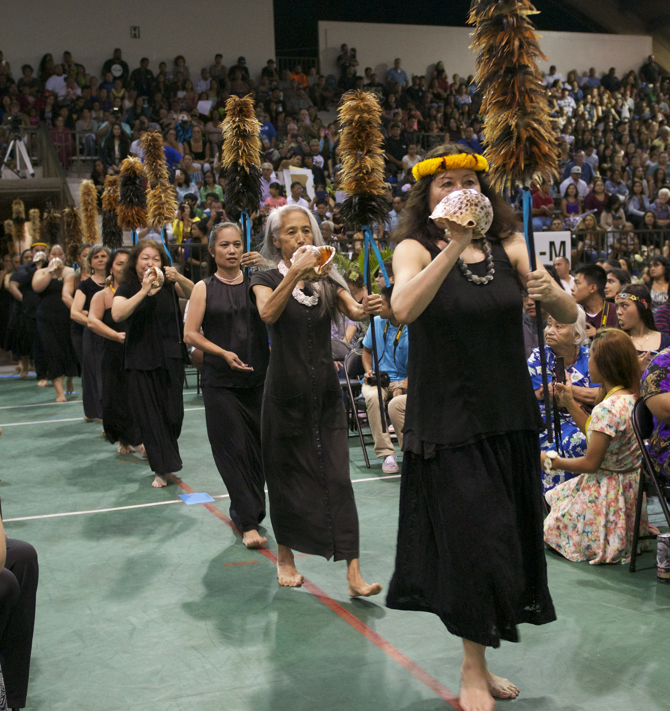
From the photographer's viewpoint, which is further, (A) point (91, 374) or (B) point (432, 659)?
(A) point (91, 374)

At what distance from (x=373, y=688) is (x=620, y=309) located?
12.4 ft

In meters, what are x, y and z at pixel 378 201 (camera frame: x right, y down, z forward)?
(0.22, -0.78, 4.04)

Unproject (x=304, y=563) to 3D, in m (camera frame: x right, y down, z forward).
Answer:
(-0.17, 1.12, 4.29)

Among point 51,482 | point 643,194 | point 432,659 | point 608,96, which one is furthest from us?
point 608,96

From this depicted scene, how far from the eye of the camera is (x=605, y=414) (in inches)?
159

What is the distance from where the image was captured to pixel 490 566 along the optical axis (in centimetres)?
251

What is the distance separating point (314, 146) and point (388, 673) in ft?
45.8

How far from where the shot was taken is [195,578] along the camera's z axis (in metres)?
4.09

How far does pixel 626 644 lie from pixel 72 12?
1988 centimetres

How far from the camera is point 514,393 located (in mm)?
2557

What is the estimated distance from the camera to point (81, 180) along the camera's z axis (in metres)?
15.7

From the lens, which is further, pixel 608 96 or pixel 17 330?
pixel 608 96

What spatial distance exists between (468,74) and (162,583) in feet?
69.0

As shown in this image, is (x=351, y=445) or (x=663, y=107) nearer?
(x=351, y=445)

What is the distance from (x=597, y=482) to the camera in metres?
4.20

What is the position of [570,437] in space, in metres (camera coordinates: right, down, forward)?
(1.40, 0.49, 4.72)

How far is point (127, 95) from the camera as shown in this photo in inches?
688

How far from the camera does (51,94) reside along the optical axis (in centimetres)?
1658

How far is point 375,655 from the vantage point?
3.15 m

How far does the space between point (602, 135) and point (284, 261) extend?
18.4m

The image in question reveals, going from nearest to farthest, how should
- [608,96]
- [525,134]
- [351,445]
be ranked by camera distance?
[525,134] → [351,445] → [608,96]

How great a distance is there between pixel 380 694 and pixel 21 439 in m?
6.09
